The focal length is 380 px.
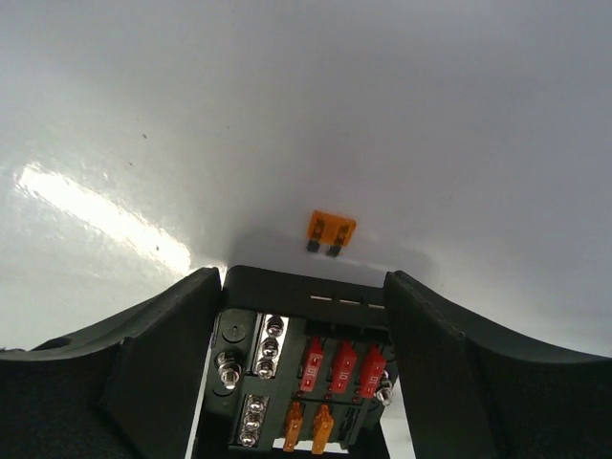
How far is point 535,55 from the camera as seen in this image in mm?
141

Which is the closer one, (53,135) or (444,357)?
(444,357)

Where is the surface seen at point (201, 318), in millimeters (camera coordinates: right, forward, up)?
(-35, 123, -28)

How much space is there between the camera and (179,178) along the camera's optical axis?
0.480ft

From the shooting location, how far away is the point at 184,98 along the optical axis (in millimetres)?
136

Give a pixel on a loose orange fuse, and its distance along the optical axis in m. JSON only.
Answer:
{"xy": [332, 230], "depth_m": 0.158}

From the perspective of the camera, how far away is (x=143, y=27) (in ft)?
0.415

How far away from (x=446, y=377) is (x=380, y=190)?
3.45 inches

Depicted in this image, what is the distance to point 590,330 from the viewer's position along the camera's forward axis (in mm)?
195

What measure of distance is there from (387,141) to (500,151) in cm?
4.8

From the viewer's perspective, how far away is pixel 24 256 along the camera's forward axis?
0.500 ft

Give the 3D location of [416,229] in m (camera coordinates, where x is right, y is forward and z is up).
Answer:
(0.047, 0.164, 0.001)

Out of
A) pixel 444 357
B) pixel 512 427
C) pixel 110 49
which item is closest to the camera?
pixel 512 427

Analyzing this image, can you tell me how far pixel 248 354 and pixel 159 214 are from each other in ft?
0.217

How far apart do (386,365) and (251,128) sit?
11.1 centimetres

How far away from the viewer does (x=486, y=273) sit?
17.5cm

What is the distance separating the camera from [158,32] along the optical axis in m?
0.127

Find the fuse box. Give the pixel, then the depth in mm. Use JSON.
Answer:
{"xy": [306, 367], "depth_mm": 148}

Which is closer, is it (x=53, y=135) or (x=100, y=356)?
(x=100, y=356)
